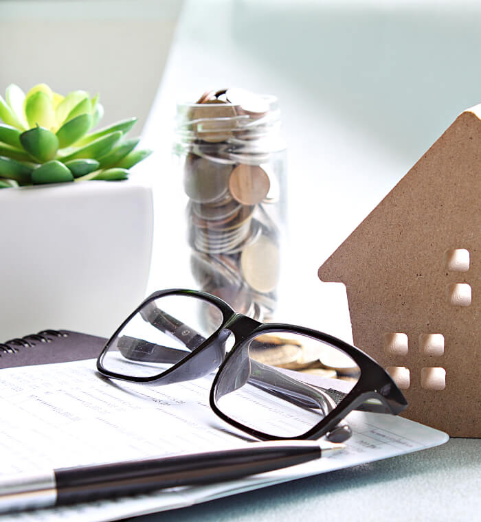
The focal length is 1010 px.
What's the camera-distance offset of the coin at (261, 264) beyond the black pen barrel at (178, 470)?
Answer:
18.7 cm
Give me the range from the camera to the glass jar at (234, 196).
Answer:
48.0 cm
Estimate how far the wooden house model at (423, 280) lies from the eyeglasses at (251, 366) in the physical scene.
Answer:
7.1 cm
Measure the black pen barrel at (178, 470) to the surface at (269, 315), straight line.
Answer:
20.2 cm
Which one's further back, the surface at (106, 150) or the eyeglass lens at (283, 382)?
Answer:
the surface at (106, 150)
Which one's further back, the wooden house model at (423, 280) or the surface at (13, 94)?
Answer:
the surface at (13, 94)
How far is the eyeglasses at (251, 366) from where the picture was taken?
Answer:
37.0 cm
